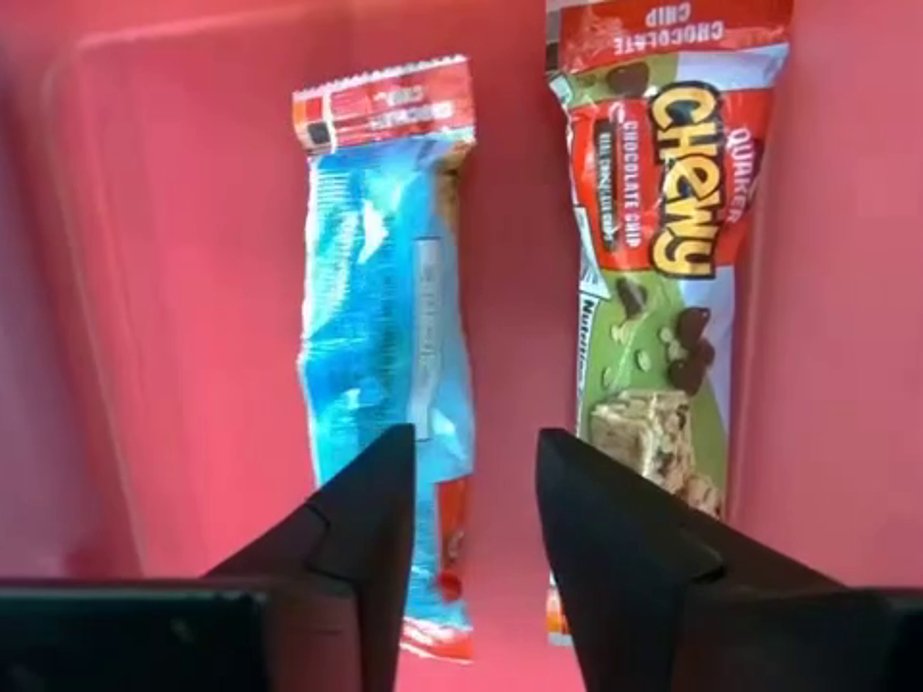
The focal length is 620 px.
<question>How far forward, along the gripper's axis, is the blue-wrapped bar near x=383, y=327 from the tips of the jaws? Give it in inches.</question>
<answer>about 0.7 in</answer>
